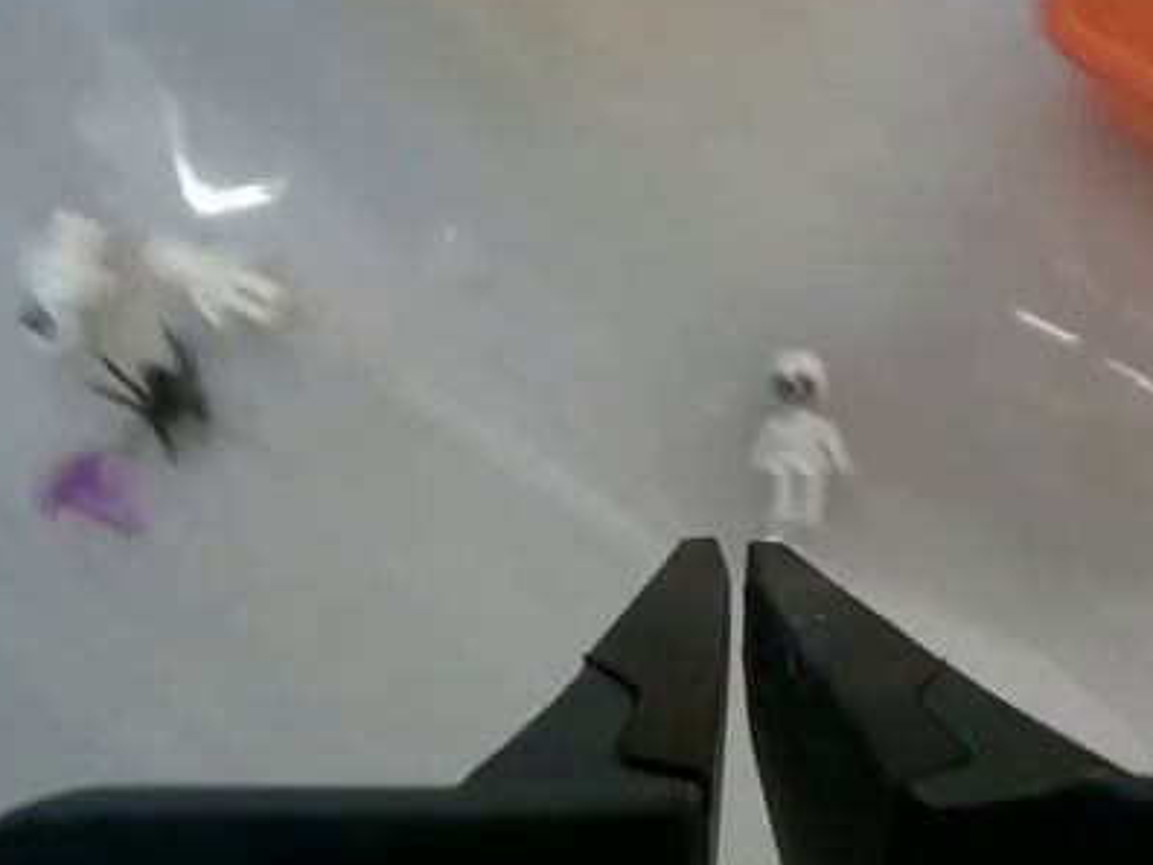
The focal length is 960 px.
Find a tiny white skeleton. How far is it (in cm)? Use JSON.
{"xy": [799, 455], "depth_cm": 20.5}
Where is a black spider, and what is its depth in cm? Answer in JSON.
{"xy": [164, 397], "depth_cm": 24.1}
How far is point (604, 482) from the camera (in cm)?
21.5
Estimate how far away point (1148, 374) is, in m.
0.19
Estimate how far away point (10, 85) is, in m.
0.25
